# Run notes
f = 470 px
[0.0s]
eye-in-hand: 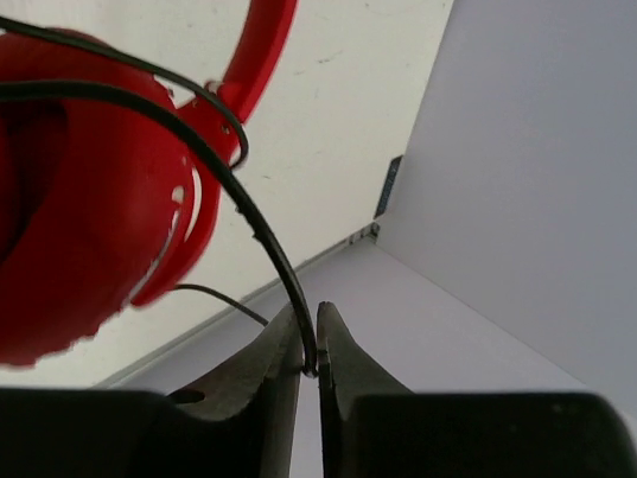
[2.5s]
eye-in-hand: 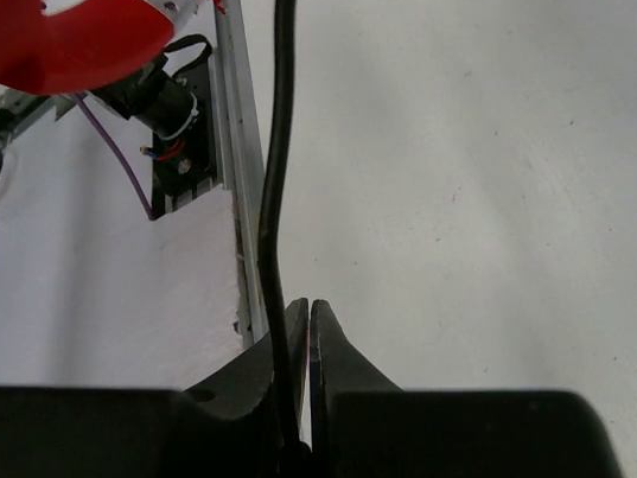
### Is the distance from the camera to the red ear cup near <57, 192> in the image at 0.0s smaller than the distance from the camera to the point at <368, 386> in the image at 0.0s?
No

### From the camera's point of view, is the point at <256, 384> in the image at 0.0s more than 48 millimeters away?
Yes

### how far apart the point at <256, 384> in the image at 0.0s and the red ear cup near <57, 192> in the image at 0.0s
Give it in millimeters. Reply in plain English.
In the real scene, the point at <256, 384> in the image at 0.0s and the red ear cup near <57, 192> in the image at 0.0s are separated by 66 millimeters, point to point.

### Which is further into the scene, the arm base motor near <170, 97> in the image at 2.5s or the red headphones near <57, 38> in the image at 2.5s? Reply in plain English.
When the arm base motor near <170, 97> in the image at 2.5s and the red headphones near <57, 38> in the image at 2.5s are compared by camera distance, the farther is the arm base motor.

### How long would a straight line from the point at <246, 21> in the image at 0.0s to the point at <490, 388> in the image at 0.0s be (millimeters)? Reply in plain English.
The distance separating the point at <246, 21> in the image at 0.0s and the point at <490, 388> in the image at 0.0s is roughly 590 millimeters.

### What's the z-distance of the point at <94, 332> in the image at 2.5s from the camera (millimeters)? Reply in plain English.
The camera's distance to the point at <94, 332> in the image at 2.5s comes out to 512 millimeters.

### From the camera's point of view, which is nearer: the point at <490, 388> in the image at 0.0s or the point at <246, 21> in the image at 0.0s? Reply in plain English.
Of the point at <490, 388> in the image at 0.0s and the point at <246, 21> in the image at 0.0s, the shallower in depth is the point at <246, 21> in the image at 0.0s.

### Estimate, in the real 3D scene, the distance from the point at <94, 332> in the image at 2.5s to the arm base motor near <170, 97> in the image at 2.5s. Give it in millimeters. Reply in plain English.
The distance separating the point at <94, 332> in the image at 2.5s and the arm base motor near <170, 97> in the image at 2.5s is roughly 274 millimeters.

